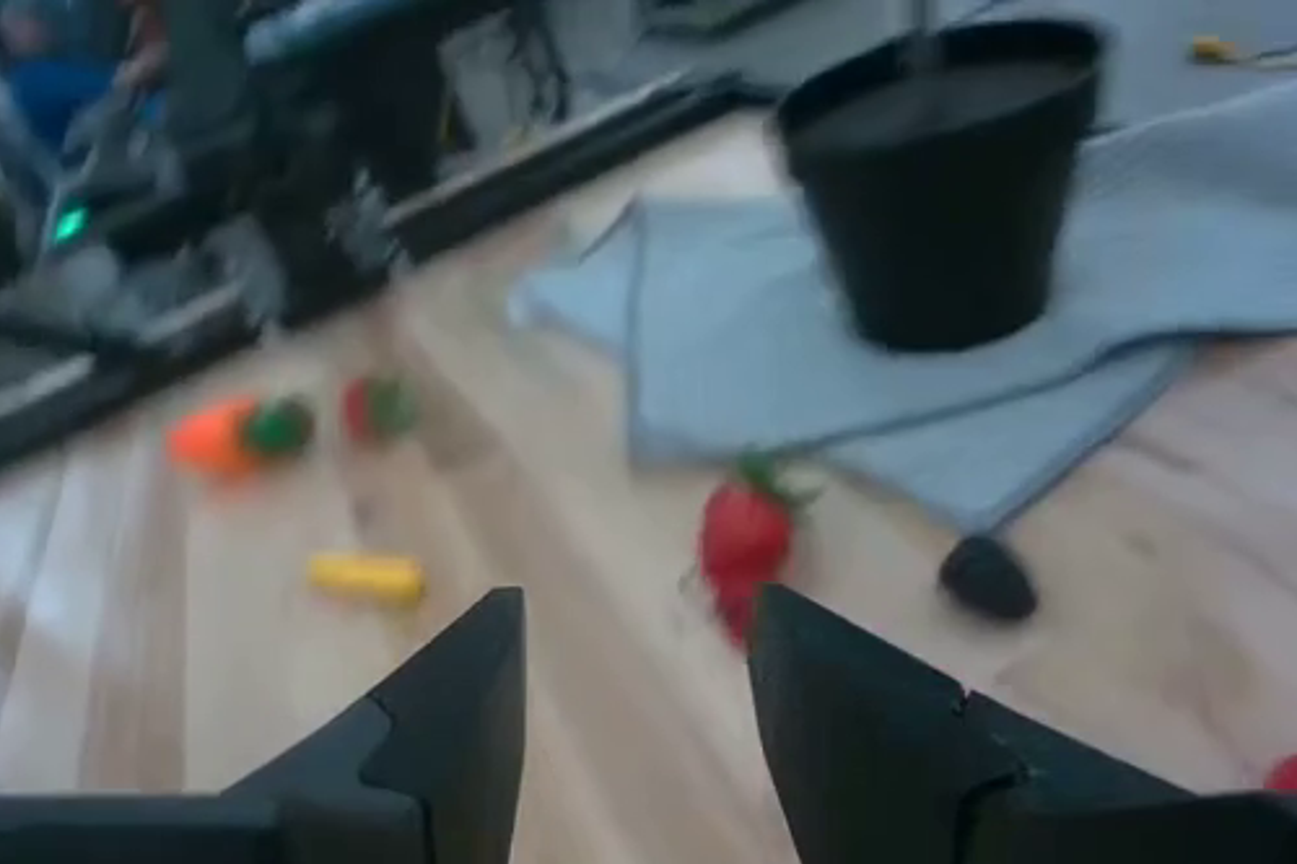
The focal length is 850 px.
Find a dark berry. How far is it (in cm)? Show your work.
Position in the image: (984, 579)
Edge pixels: (966, 607), (1013, 559)
Span in the image = √((1013 − 966)² + (607 − 559)²) = 67 px
Physical span ≈ 1.9 cm
Depth = focal length × physical span / span in the image = 850 × 1.9 / 67 = 24.1 cm
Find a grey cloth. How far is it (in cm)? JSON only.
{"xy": [1225, 219], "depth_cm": 34.7}
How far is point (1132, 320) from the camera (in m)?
0.312
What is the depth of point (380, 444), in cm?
45.3
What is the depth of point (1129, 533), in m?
0.255
